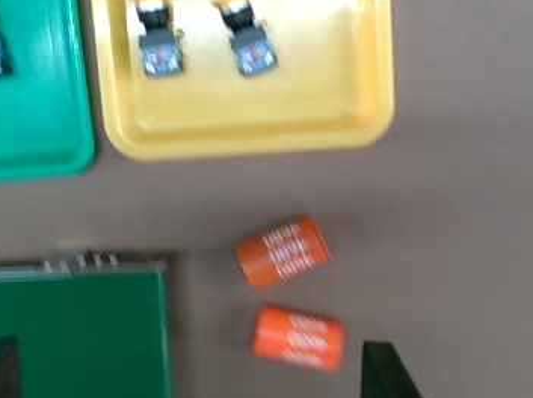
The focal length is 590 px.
**Robot, how far forward along the gripper's pointing direction is the orange cylinder at (289, 249) from your fingertips? Report lengths in inches. A rough figure will do.**
15

**Where's the orange cylinder at (289, 249) relative to the claw, left or right?**
right

